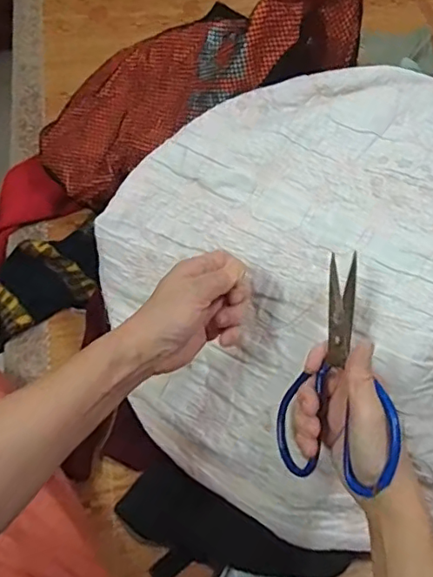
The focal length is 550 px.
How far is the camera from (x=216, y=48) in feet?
2.158

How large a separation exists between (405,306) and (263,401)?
6.69 inches

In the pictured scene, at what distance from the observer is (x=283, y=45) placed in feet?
1.977

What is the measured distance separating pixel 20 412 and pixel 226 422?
22.6 centimetres

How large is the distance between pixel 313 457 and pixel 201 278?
6.85 inches

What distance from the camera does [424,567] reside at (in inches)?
15.33

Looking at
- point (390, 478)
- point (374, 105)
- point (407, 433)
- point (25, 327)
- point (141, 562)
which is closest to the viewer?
point (390, 478)

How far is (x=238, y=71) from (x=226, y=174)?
13.4cm

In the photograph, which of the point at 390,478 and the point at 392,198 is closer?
the point at 390,478

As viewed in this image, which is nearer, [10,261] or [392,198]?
[392,198]

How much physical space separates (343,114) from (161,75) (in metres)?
0.266

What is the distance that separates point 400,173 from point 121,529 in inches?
19.27

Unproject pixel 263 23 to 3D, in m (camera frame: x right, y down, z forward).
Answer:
(0.052, -0.301, 0.584)

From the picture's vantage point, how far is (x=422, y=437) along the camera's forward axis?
52.6 cm

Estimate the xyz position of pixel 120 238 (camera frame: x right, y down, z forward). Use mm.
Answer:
(-103, -57, 601)

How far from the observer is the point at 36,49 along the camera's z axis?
1.018 meters

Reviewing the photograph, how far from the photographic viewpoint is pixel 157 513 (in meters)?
0.656

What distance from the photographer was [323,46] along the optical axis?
642 millimetres

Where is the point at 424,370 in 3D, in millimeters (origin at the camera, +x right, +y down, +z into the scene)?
(189, 72, 495)

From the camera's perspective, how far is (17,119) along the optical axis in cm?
95.0

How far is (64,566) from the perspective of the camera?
0.586m

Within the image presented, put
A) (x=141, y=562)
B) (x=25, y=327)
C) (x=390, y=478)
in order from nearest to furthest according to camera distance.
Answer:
1. (x=390, y=478)
2. (x=141, y=562)
3. (x=25, y=327)

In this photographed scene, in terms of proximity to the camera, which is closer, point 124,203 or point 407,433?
point 407,433
